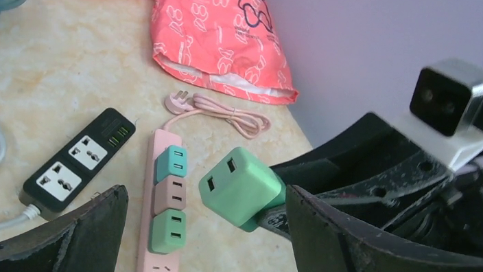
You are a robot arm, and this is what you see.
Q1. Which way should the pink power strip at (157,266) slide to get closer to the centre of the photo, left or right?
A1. right

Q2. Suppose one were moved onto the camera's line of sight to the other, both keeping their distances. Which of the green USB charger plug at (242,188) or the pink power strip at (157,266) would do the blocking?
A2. the green USB charger plug

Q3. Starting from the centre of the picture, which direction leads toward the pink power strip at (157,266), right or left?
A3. left

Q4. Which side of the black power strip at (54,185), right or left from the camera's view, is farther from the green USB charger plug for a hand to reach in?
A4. left

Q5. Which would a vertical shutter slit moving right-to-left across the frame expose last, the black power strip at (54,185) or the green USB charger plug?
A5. the black power strip

